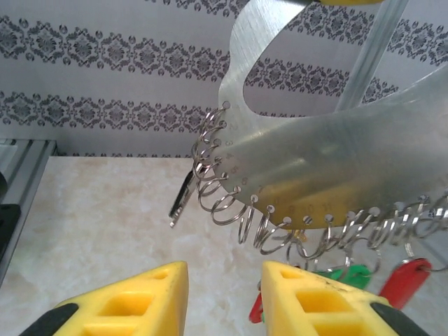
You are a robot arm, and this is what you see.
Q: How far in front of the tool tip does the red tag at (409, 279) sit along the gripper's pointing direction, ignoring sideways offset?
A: 1.8 centimetres
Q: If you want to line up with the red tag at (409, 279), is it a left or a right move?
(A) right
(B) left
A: (A) right
